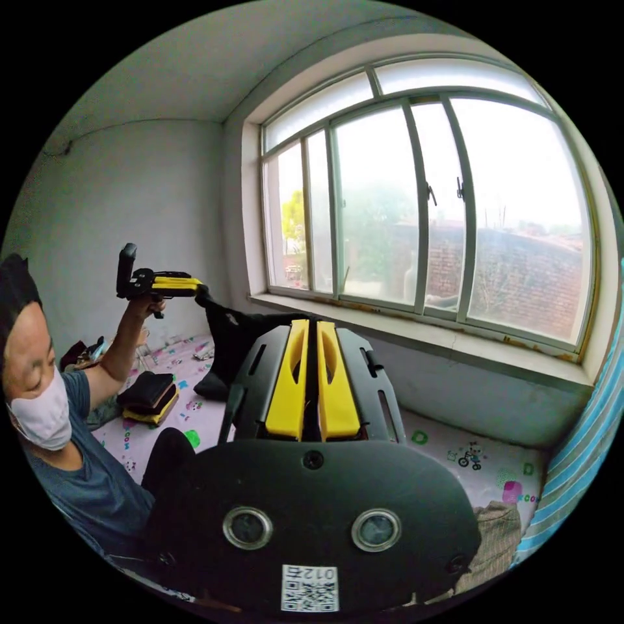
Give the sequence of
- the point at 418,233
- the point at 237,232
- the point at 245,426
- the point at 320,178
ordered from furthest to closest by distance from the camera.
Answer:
the point at 237,232 > the point at 320,178 > the point at 418,233 > the point at 245,426

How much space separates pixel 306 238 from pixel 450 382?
115.2 cm

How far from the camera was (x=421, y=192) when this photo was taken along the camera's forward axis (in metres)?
0.62

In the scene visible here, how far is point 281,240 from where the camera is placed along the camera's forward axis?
1.38 metres

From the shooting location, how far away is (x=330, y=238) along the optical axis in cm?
105.5

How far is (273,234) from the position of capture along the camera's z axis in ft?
4.61

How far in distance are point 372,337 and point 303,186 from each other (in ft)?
3.41

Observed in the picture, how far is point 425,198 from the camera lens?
62.1 centimetres

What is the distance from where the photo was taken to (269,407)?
6.5cm

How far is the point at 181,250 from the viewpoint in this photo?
4.355 ft

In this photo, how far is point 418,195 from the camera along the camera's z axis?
0.64 metres

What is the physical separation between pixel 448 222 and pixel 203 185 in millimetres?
1946

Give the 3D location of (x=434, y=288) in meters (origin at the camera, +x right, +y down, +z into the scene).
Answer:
(0.577, -0.139, 0.744)

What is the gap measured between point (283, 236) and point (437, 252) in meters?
1.09

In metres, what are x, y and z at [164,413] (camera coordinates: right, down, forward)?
(-0.807, 0.522, 0.703)

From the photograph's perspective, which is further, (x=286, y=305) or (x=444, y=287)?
(x=286, y=305)

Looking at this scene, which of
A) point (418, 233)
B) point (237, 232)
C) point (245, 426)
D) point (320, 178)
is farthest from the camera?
point (237, 232)

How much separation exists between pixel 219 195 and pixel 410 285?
1.85 m

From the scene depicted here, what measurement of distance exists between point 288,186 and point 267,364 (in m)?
1.48

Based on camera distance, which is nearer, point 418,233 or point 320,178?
point 418,233

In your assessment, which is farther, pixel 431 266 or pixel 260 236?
pixel 260 236

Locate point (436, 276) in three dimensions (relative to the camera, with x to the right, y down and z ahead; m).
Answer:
(0.577, -0.191, 0.721)

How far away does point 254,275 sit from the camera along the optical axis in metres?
1.46
